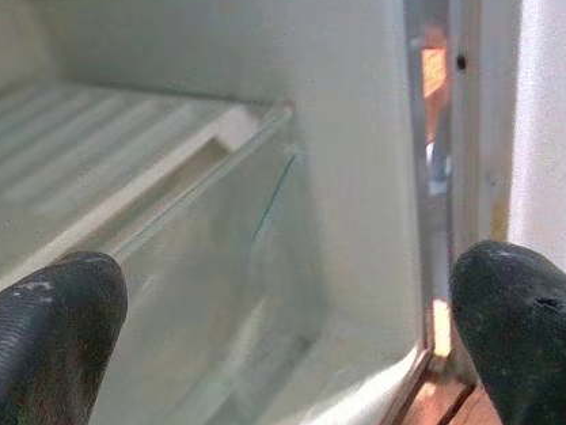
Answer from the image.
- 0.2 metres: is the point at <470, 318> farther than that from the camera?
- No.
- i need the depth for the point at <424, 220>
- 0.387 metres.
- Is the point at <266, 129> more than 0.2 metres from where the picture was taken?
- Yes.
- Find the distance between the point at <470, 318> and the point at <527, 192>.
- 0.266 metres.
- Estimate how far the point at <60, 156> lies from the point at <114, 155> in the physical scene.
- 0.043 metres.
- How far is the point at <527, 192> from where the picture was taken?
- 0.334 metres.
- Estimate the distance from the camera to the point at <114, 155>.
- 0.303 metres.
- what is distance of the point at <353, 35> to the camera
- 0.331 metres.
